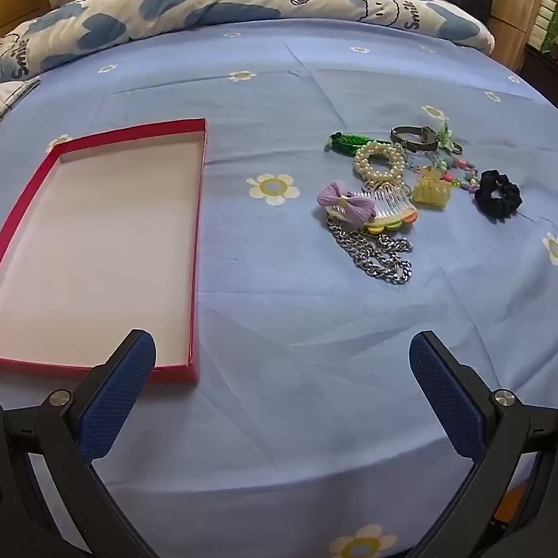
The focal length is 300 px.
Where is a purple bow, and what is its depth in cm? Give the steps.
Pixel: (358, 208)
Edges: (323, 188), (371, 218)
Span in the image = sqrt((371 - 323)^2 + (218 - 188)^2) = 57 px
True span ≈ 4.9 cm
Distance = focal length * true span / span in the image = 300 * 4.9 / 57 = 25.8 cm
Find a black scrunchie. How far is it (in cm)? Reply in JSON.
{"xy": [498, 208], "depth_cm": 26.4}
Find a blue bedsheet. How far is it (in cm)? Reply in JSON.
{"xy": [306, 445], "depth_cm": 14.5}
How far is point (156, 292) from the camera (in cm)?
20.7
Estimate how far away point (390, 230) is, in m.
0.252
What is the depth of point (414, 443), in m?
0.141
